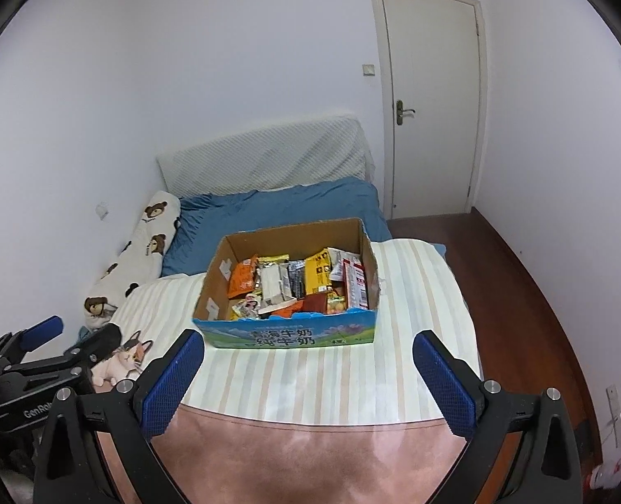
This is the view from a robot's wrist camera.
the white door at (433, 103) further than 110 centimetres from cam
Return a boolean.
True
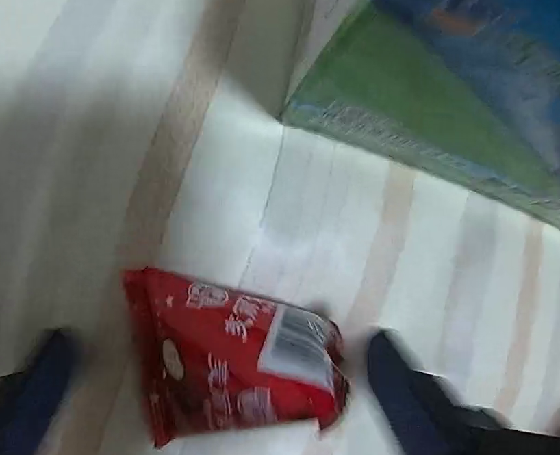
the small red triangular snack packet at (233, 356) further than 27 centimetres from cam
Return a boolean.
False
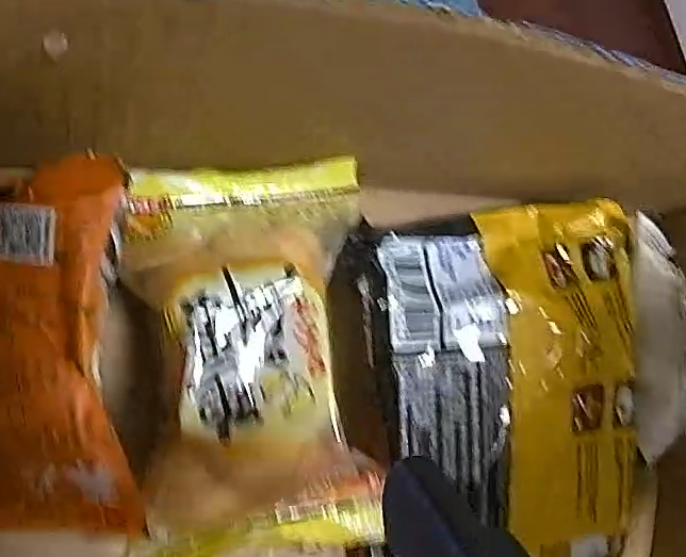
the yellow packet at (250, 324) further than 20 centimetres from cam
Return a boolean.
False
